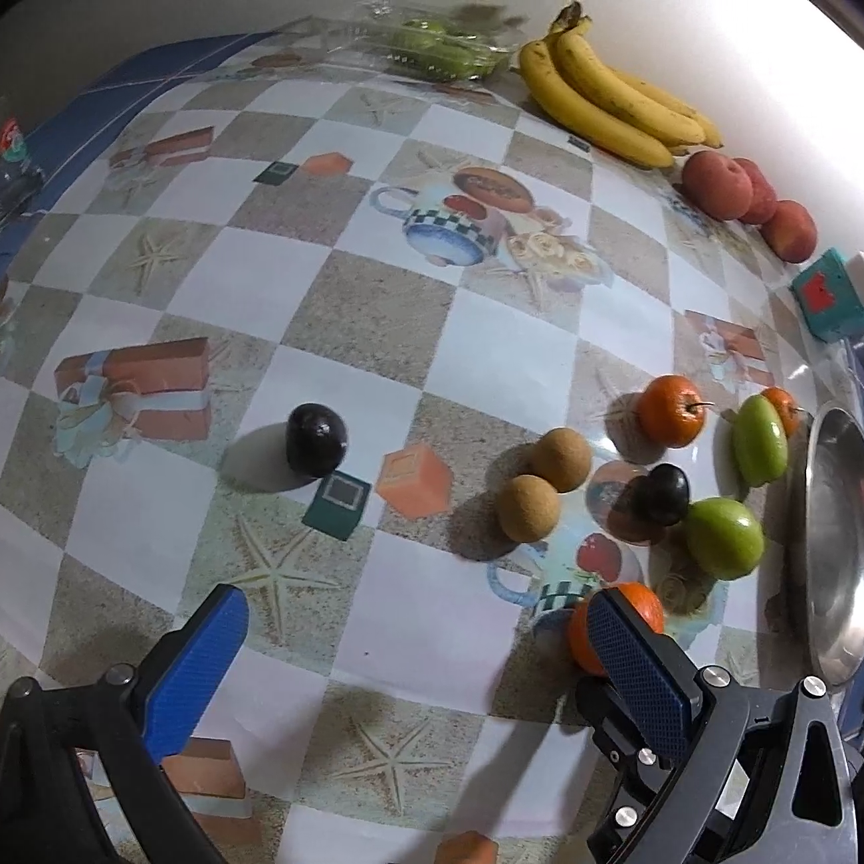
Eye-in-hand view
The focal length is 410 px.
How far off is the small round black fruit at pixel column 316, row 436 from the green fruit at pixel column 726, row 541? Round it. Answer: Approximately 18 centimeters.
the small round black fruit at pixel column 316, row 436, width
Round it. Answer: Approximately 2 centimeters.
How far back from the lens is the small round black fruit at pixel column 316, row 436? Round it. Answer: Close to 14 centimeters.
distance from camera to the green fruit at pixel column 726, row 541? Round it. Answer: I'd say 15 centimeters.
